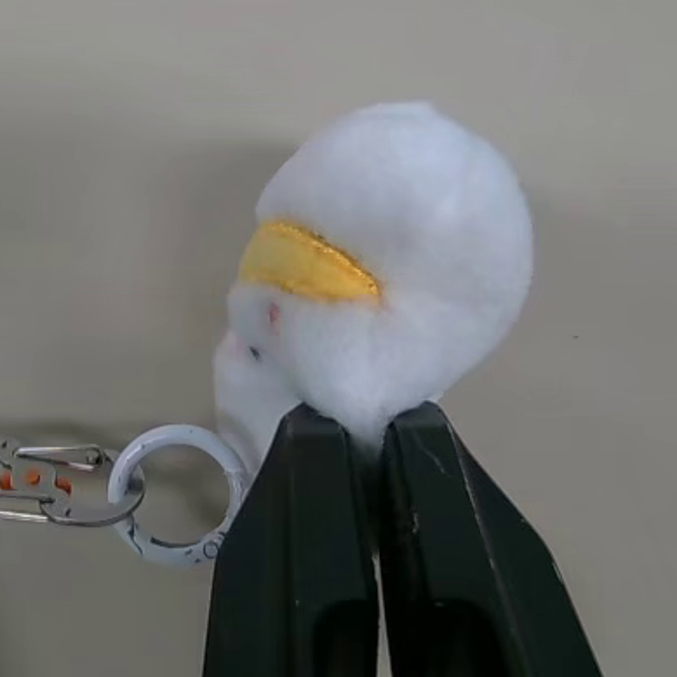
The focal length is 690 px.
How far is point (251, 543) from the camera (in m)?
0.069
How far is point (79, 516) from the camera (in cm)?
11.5
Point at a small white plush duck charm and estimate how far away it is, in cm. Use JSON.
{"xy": [388, 261], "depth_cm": 8.2}
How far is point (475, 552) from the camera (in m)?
0.065
